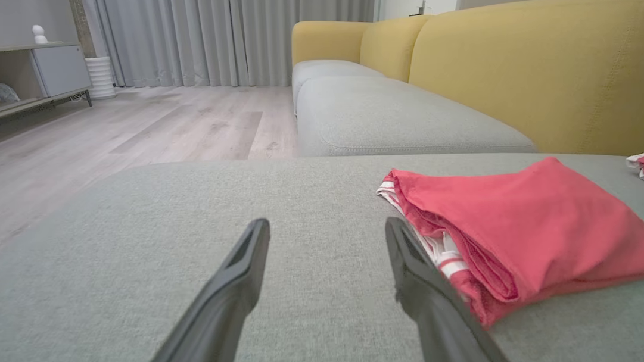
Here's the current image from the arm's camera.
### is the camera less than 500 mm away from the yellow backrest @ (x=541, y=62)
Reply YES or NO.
NO

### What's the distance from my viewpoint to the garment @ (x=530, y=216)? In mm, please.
around 223 mm

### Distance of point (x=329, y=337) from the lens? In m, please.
around 0.18 m

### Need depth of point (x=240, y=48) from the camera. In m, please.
around 3.41 m

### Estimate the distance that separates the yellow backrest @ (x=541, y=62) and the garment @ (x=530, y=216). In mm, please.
around 734 mm

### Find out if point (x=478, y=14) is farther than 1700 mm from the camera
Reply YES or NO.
NO

